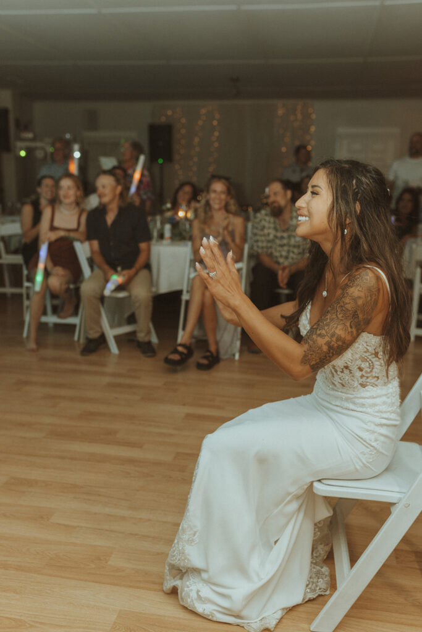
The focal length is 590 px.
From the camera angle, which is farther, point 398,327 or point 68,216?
point 68,216

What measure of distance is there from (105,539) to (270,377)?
2019 mm

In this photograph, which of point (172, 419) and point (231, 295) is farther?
point (172, 419)

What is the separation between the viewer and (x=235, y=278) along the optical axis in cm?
151

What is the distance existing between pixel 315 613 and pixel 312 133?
32.2ft

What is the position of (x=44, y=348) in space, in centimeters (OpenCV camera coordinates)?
(-124, 24, 442)

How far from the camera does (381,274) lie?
1537 millimetres

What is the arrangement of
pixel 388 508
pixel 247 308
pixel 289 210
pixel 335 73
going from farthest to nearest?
pixel 335 73 → pixel 289 210 → pixel 388 508 → pixel 247 308

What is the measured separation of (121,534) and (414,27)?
486cm

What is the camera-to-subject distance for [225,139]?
10.8 meters

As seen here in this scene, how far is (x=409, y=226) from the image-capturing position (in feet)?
20.4

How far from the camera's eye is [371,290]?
1.51 meters

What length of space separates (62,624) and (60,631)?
0.08ft

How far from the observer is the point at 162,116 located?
10766 millimetres

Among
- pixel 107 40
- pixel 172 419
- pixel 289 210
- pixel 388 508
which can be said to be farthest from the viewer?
pixel 107 40

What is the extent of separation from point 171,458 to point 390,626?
4.01 feet

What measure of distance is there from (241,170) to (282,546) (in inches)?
384

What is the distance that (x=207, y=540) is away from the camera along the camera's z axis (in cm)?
158

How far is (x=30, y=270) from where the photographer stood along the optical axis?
481 centimetres

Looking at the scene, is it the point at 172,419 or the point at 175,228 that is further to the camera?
the point at 175,228

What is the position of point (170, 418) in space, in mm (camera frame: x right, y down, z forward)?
(-213, 534, 3104)

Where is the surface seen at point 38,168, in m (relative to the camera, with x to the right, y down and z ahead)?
(-3.21, -2.75, 11.09)

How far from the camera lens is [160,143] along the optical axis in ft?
34.8
